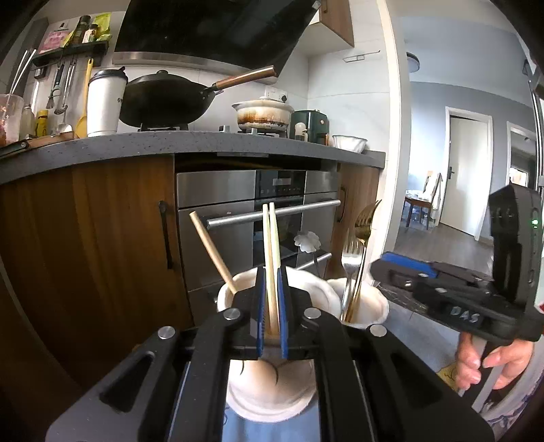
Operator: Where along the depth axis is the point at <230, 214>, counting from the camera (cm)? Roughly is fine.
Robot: ~50cm.
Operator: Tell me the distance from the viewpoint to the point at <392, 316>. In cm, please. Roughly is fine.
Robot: ~94cm.
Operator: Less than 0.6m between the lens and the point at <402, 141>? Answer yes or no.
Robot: No.
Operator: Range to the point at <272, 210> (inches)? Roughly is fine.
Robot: ~6in.
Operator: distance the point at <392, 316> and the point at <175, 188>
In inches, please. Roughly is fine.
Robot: ~47in.
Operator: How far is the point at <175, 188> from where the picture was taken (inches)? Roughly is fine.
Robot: ~16in.
